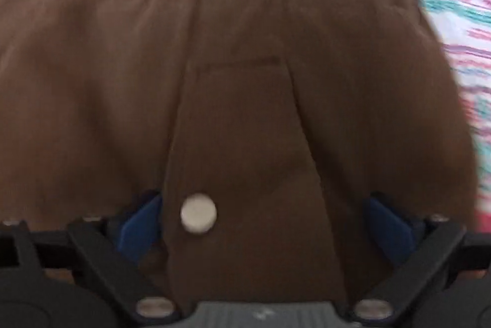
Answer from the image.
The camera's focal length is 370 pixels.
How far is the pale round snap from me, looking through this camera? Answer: I'd say 4.8 inches.
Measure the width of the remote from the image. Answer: I don't see a remote.
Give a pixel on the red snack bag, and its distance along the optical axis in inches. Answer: I don't see any red snack bag in this image.
